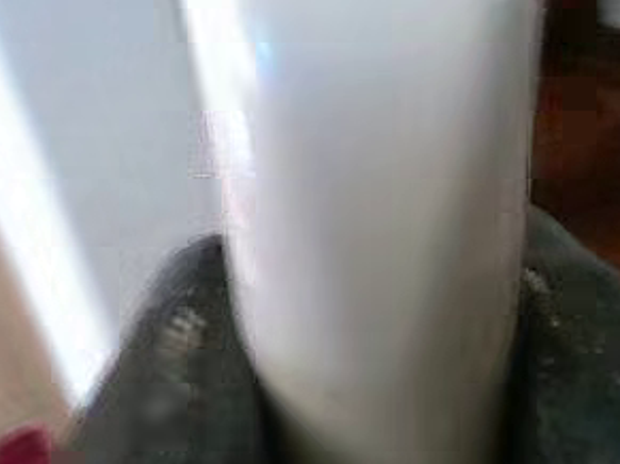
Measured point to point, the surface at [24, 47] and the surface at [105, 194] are 0.119m apart.
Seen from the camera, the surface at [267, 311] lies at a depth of 0.061m.
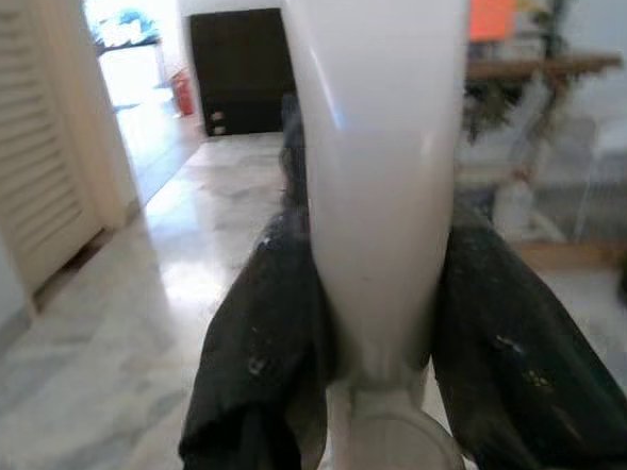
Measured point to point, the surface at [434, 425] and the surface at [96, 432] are 1.120m apart.
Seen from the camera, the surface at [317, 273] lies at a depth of 0.065m.
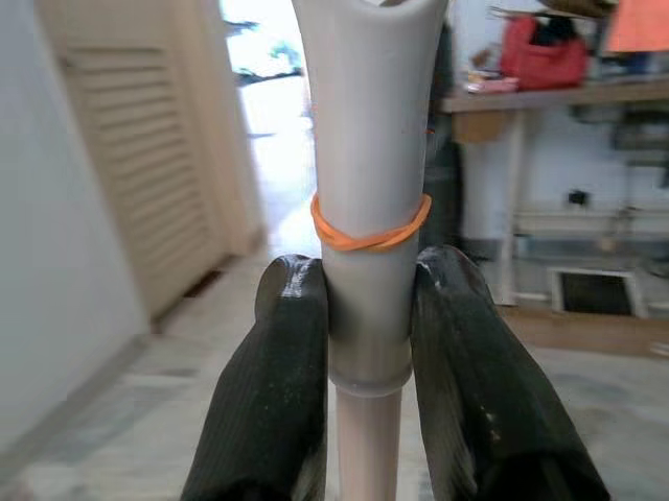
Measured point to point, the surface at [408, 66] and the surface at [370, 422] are 0.085m apart.
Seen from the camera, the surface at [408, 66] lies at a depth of 0.068m.
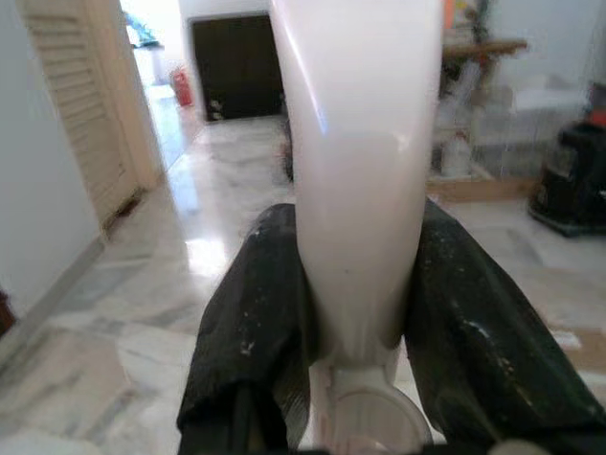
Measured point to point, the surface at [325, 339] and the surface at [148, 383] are 1.085m apart.
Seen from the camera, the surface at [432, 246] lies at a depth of 0.065m.
